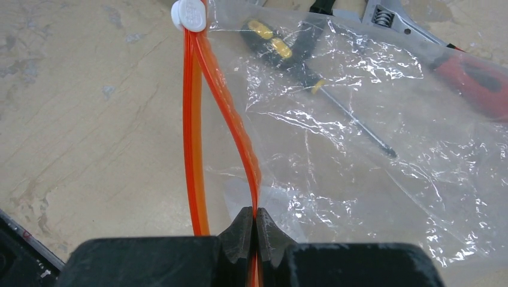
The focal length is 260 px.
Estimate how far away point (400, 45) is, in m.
0.260
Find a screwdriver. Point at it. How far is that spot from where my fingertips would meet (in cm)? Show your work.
Where the fingertips would meet: at (254, 210), depth ≈ 14.6 cm
Screwdriver: at (262, 37), depth ≈ 28.4 cm
Forward = object depth − fingertip depth = 28.4 − 14.6 = 13.8 cm
Right of the fingertips ≈ 0.6 cm
Down from the fingertips ≈ -15.6 cm
Distance = √(forward² + right² + down²) = √(13.8² + 0.6² + (-15.6)²) = 20.8 cm
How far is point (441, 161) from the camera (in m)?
0.246
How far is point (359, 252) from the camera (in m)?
0.033
